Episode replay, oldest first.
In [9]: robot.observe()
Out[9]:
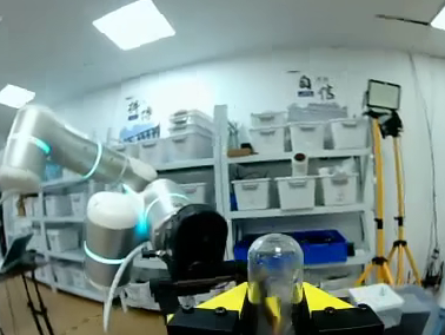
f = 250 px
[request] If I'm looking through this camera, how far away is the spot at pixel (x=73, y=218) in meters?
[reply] 2.36 m
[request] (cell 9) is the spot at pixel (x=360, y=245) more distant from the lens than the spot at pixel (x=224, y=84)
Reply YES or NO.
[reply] NO
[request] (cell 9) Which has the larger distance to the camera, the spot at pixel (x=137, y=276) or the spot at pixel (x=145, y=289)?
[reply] The spot at pixel (x=137, y=276)
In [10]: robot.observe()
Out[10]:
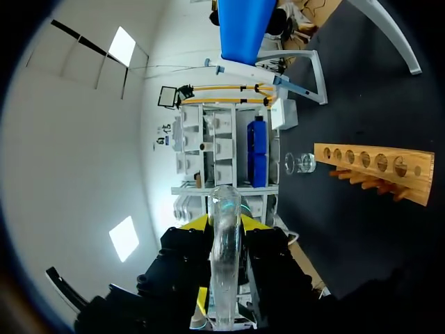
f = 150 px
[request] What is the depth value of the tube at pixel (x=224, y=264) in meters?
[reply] 0.13 m
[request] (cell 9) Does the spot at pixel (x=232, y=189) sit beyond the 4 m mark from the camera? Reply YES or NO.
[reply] NO
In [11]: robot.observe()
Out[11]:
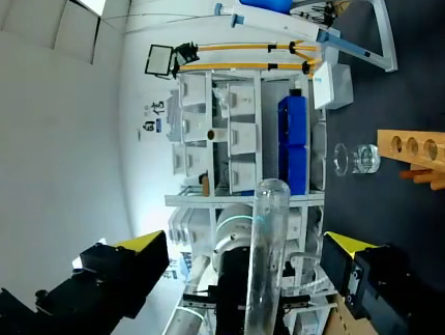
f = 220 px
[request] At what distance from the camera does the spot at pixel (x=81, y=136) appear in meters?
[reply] 1.86 m
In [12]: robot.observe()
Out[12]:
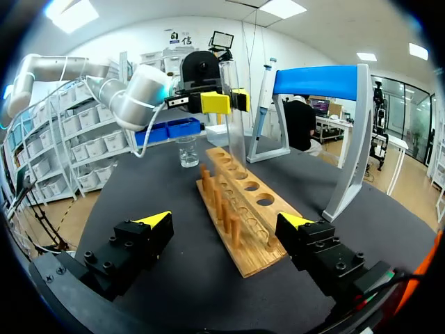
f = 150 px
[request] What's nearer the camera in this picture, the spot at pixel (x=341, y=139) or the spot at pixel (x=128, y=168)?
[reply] The spot at pixel (x=128, y=168)
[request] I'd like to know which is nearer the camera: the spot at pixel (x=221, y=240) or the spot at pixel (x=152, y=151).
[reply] The spot at pixel (x=221, y=240)
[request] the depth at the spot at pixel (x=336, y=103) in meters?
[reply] 3.70 m
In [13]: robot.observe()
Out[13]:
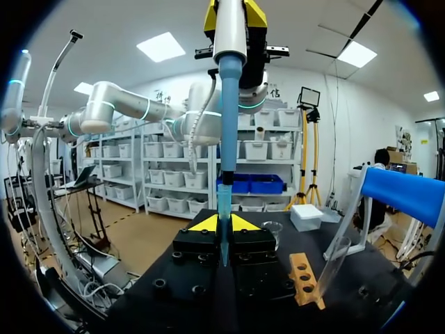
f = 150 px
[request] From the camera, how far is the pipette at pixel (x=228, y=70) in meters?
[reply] 0.08 m
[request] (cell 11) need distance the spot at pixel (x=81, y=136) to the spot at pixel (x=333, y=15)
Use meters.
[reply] 2.98 m
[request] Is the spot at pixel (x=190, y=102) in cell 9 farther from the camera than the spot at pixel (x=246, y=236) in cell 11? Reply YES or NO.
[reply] YES
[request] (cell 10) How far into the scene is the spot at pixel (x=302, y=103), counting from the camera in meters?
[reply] 0.43 m
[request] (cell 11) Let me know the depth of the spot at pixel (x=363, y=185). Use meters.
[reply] 0.42 m
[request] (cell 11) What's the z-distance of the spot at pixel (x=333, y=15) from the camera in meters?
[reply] 1.78 m
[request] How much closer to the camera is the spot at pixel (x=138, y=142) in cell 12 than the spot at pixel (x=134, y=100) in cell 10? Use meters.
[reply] 0.49 m
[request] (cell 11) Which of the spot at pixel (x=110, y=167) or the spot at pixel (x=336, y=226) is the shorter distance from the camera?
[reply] The spot at pixel (x=336, y=226)
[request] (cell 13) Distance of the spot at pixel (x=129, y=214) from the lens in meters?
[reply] 2.05 m
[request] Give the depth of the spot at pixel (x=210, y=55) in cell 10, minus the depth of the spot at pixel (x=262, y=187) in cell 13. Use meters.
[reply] 0.43 m
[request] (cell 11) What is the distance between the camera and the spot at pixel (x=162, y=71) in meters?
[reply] 1.58 m
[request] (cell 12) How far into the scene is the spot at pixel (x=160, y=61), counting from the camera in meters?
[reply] 1.42 m
